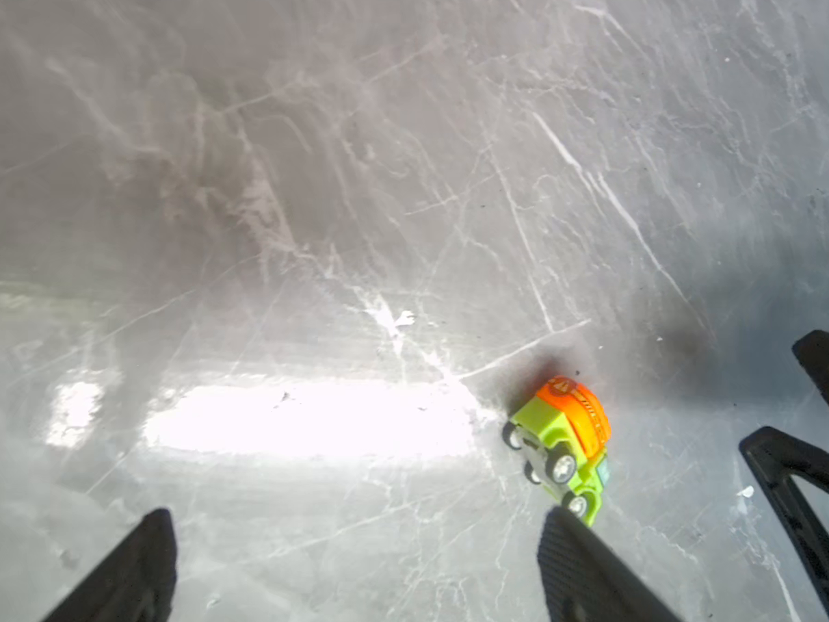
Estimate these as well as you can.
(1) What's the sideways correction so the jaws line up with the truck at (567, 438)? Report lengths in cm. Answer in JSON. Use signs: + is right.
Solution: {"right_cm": 8.5}
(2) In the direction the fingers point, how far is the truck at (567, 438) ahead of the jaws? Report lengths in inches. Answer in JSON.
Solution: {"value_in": 3.0}
